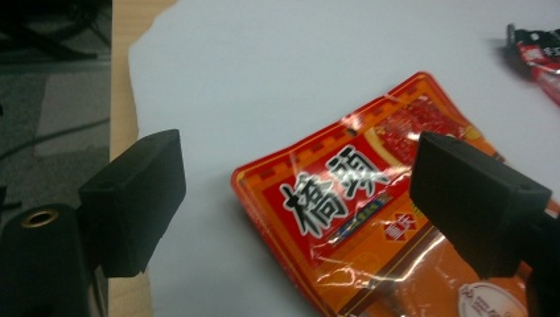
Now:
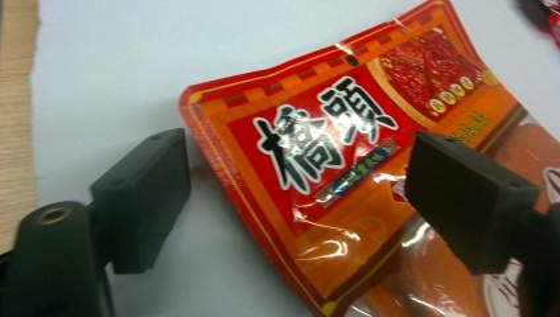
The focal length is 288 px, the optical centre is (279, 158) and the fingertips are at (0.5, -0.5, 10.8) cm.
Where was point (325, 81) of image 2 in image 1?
[331, 151]
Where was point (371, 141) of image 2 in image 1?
[369, 195]
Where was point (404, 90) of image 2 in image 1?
[395, 151]
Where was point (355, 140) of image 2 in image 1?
[356, 194]
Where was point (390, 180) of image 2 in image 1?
[383, 224]
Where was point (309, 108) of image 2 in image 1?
[320, 174]
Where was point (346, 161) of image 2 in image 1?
[349, 211]
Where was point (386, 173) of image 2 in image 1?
[380, 219]
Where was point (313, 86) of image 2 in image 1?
[322, 156]
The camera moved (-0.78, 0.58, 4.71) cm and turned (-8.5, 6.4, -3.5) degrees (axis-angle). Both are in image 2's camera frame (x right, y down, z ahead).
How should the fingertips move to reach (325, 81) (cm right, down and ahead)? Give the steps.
Match in image 1: (331, 151)
Lens distortion: small
With the camera's turn undone = (331, 151) rotated by (8.5, -6.4, 3.5) degrees = (300, 110)
Parallax in y = 110 − 81 = 29 px
Pixels from centre = 110 − 158 = -48 px
Depth = (focal length × move down − pixels from centre × move ahead) / parallax = (288 × 0.58 − (-48) × 4.71) / 29 = (167.04 − (-226.08)) / 29 = 393.12 / 29 = 13.6 cm
Right of the camera = (x − centre x) × depth / focal length = (325 − 279) × 13.6 / 288 = 2.2 cm
Down from the camera = (y − centre y) × depth / focal length = (81 − 158) × 13.6 / 288 = -3.6 cm
From the fingertips = (right, down, depth) − fingertips = (2.2, -3.6, 13.6) − (0.5, -0.5, 10.8) = (1.7, -3.1, 2.8) cm
If I closed now, would that point be between the fingertips? no
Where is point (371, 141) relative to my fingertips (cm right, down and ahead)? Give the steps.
Match in image 1: (369, 195)
Lens distortion: small
With the camera's turn undone = (369, 195) rotated by (8.5, -6.4, 3.5) degrees = (333, 156)
Parallax in x = 333 − 371 = -38 px
Pixels from centre = 333 − 279 = 54 px
Depth = (focal length × move right − pixels from centre × move ahead) / parallax = (288 × (-0.78) − 54 × 4.71) / (-38) = (-224.64 − 254.34) / (-38) = -478.98 / (-38) = 12.6 cm
Right of the camera = (x − centre x) × depth / focal length = (371 − 279) × 12.6 / 288 = 4.0 cm
Down from the camera = (y − centre y) × depth / focal length = (141 − 158) × 12.6 / 288 = -0.7 cm
From the fingertips = (right, down, depth) − fingertips = (4.0, -0.7, 12.6) − (0.5, -0.5, 10.8) = (3.5, -0.2, 1.8) cm
If I closed now, would that point be between the fingertips? no
